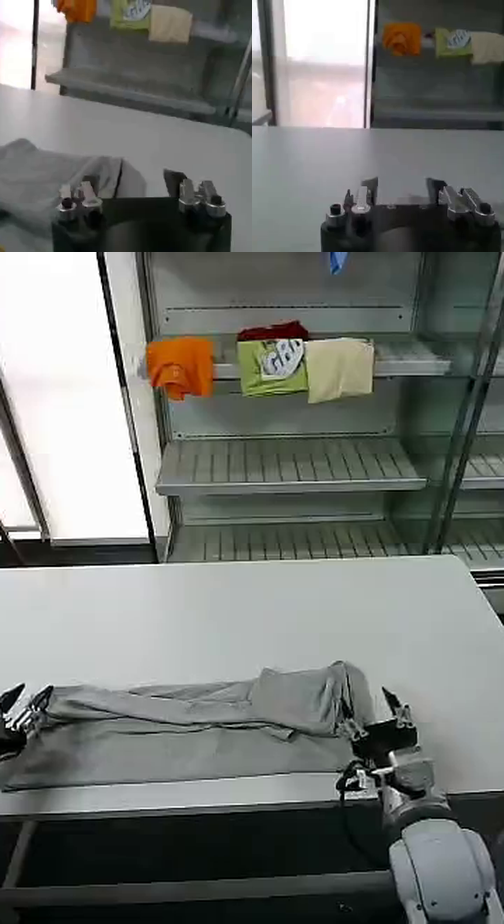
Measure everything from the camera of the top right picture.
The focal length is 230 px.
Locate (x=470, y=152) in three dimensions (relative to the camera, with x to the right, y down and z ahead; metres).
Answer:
(0.210, 0.059, 0.498)

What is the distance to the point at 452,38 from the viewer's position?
3.629 feet

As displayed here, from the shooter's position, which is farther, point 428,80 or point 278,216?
point 428,80

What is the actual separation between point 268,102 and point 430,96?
3.846 feet

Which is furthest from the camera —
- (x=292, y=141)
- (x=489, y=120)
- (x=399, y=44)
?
(x=489, y=120)

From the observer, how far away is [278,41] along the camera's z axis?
160.7cm

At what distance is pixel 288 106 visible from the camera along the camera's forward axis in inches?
67.76

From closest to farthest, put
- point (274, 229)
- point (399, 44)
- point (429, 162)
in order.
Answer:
point (274, 229), point (429, 162), point (399, 44)

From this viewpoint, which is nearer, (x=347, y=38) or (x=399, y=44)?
(x=399, y=44)

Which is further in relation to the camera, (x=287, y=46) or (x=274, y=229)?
(x=287, y=46)

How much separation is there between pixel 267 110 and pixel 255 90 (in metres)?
1.092

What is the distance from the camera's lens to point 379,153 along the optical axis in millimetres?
472

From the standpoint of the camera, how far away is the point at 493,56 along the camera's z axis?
3.741ft

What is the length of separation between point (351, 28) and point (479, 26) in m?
0.863

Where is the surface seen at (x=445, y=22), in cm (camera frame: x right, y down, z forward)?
(44.6, -67.8, 145.6)

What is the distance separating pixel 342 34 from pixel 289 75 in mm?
478

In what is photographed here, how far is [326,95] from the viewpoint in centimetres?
169.6

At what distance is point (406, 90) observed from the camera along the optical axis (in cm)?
152.2

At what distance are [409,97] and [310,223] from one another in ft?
4.354

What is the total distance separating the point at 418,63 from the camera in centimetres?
148.0

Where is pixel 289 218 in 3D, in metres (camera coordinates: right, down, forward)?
(-0.104, 0.110, 0.270)

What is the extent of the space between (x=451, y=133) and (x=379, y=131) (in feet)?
0.678

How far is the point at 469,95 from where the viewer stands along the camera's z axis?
1.575 m
